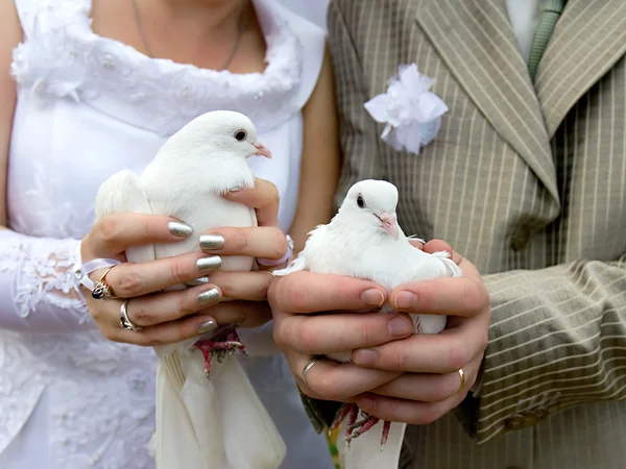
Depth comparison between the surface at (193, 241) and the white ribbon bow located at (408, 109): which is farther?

The white ribbon bow located at (408, 109)

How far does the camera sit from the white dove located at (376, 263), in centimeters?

Approx. 48.4 cm

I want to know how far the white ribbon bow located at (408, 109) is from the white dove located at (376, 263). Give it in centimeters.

Approx. 19.1 cm

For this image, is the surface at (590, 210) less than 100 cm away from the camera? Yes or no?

Yes

